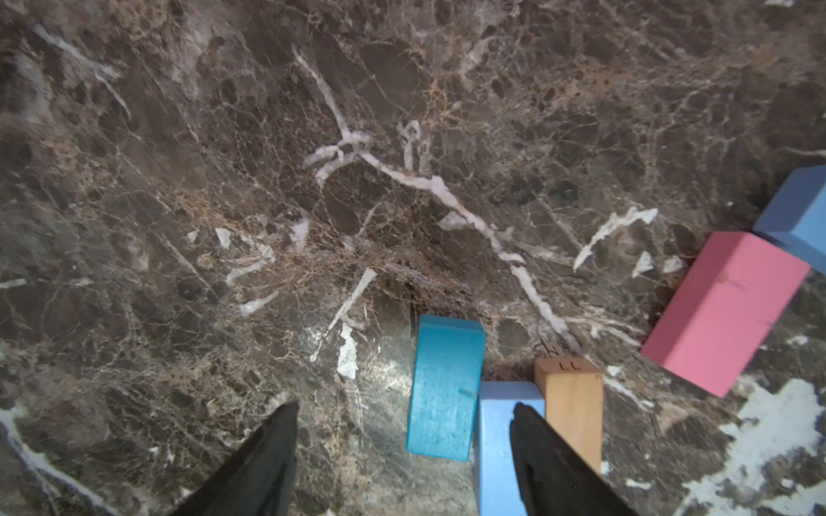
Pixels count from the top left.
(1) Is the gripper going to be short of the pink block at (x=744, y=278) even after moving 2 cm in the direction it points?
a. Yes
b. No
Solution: a
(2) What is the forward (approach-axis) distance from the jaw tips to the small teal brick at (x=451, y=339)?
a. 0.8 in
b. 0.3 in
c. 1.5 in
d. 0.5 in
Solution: c
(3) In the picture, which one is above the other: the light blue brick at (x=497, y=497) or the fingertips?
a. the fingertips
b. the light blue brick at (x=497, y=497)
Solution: a
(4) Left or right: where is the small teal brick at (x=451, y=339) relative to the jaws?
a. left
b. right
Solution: b
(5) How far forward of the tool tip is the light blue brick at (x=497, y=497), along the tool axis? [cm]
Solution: 1.1 cm
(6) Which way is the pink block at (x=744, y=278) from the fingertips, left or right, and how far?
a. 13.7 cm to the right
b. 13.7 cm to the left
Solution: a
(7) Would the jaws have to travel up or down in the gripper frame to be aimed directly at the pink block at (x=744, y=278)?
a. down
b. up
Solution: b
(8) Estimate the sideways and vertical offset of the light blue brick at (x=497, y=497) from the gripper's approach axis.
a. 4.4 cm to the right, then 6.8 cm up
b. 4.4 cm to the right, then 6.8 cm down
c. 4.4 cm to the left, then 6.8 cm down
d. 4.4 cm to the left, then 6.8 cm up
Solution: b
